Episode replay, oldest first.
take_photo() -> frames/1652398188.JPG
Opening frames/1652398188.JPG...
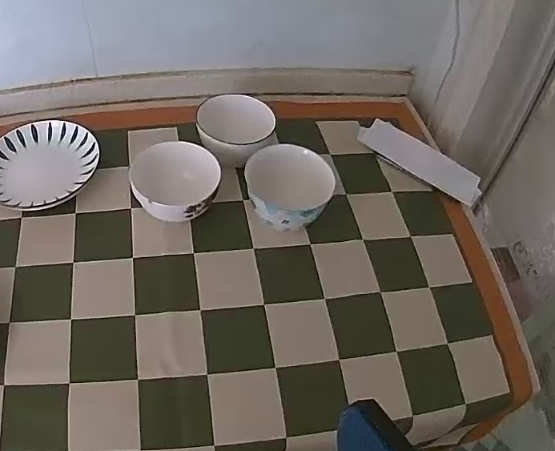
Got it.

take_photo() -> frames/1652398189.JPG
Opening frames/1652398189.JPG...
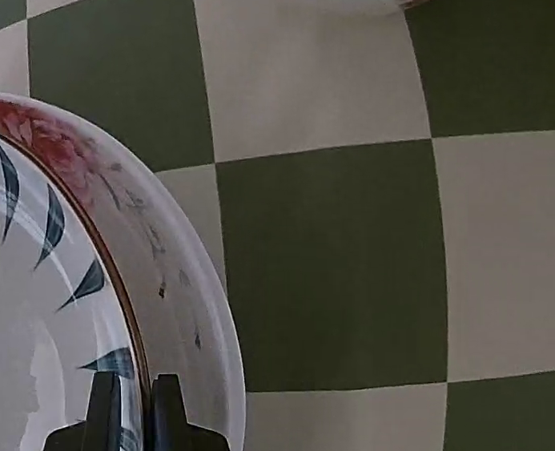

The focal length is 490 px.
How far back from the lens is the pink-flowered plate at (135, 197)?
Approx. 122 mm
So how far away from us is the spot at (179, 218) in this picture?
Approx. 124 mm
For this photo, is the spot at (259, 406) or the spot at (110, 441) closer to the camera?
The spot at (110, 441)
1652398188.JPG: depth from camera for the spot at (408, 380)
Approx. 555 mm
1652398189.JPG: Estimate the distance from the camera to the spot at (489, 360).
Approx. 159 mm
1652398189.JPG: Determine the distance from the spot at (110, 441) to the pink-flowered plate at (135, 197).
Approx. 62 mm
